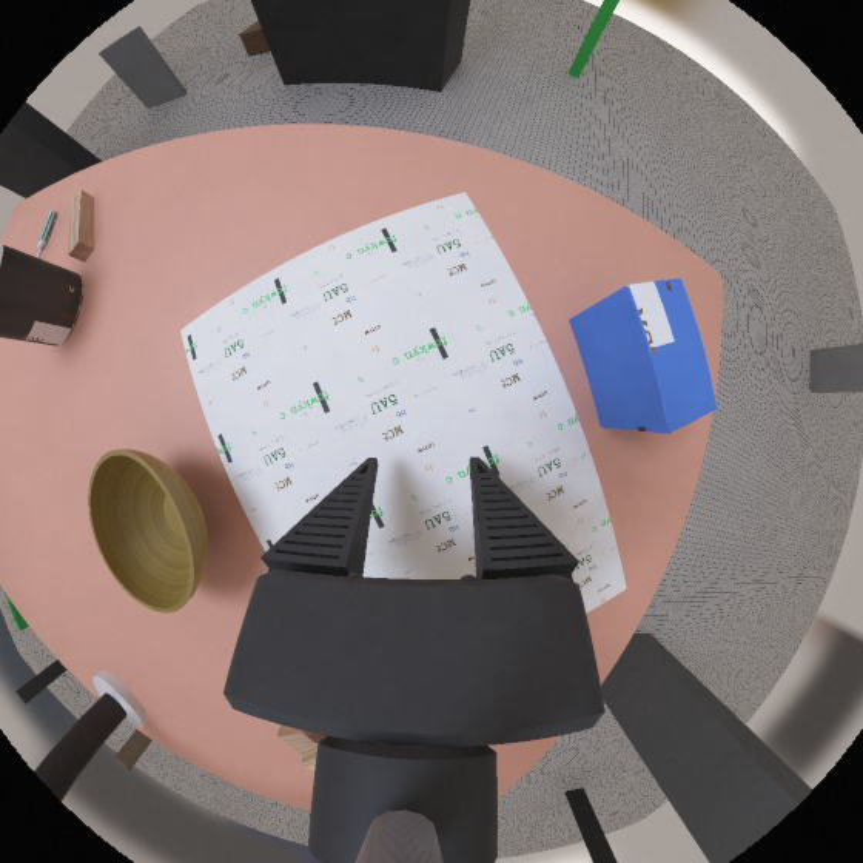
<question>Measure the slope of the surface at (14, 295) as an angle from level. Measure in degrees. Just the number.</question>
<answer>90</answer>
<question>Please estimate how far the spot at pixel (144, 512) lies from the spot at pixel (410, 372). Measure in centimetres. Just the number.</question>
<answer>21.0</answer>
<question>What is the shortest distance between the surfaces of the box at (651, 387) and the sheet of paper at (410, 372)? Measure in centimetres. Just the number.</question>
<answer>1.2</answer>
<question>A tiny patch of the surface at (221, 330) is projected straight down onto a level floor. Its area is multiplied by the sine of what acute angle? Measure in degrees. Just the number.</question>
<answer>90</answer>
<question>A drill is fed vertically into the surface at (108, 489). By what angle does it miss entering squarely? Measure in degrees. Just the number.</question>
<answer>71</answer>
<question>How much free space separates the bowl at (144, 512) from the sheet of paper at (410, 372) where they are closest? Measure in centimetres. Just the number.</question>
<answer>2.5</answer>
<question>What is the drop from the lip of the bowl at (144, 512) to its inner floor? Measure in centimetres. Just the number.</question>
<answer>4.9</answer>
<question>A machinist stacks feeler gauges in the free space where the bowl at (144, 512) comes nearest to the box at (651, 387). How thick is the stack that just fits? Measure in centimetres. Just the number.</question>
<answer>23.1</answer>
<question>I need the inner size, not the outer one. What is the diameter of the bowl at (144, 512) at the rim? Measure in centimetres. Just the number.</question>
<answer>9.4</answer>
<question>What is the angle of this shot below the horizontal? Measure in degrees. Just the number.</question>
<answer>86</answer>
